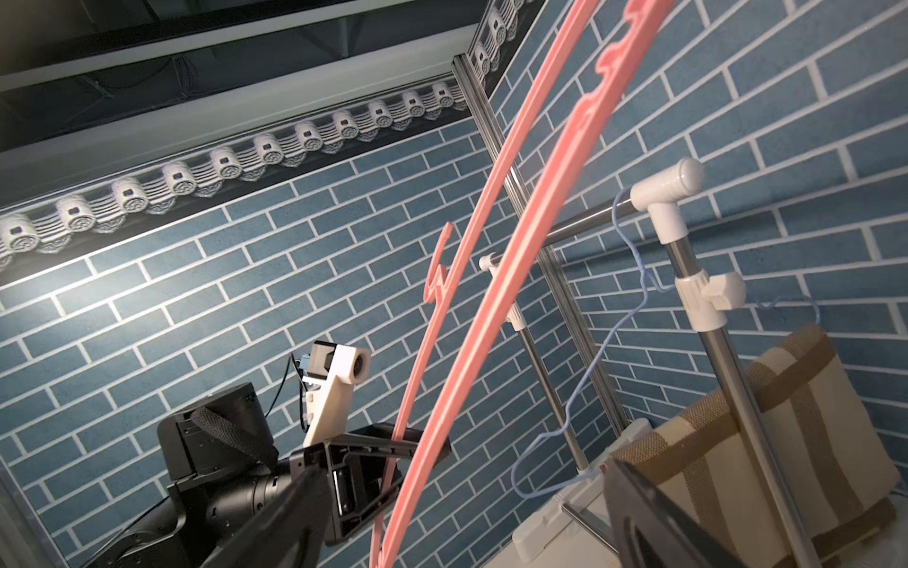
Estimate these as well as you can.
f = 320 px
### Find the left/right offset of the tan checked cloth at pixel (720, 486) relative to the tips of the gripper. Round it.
right by 25 centimeters

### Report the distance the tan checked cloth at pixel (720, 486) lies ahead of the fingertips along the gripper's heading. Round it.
roughly 14 centimeters

